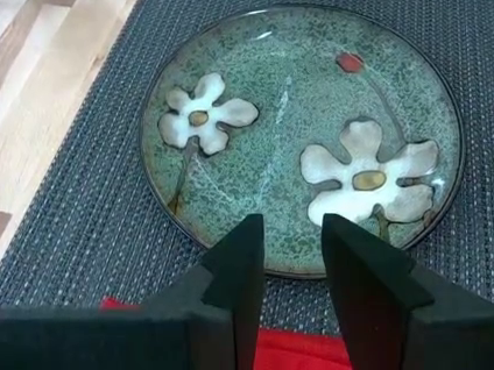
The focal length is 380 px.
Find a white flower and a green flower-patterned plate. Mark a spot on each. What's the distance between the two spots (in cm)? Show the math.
White flower: at (198, 115), depth ≈ 24.5 cm
Green flower-patterned plate: at (301, 120), depth ≈ 24.5 cm
Offset in the image plane ≈ 6.7 cm
Depth offset = 24.5 - 24.5 = 0.0 cm
Straight-line distance = √(offset in the image plane² + depth offset²) = √(6.7² + 0.0²) = 6.7 cm
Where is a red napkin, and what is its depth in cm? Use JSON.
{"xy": [288, 350], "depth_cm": 19.4}
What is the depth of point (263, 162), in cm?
23.2
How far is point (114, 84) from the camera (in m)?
0.28
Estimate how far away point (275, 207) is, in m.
0.22
